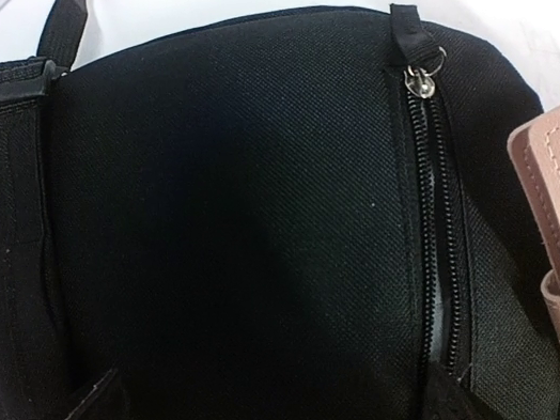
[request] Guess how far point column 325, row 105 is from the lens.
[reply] 4.1 inches
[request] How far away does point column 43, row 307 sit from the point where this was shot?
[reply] 4.0 inches
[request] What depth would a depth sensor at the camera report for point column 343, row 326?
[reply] 3.5 inches
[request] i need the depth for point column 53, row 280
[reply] 4.1 inches
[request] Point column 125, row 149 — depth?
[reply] 4.3 inches
